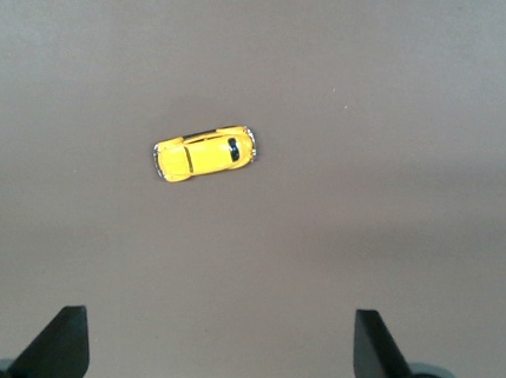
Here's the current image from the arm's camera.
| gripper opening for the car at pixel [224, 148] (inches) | 1.8 |
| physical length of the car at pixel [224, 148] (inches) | 4.4 |
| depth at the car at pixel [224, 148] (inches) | 19.0 |
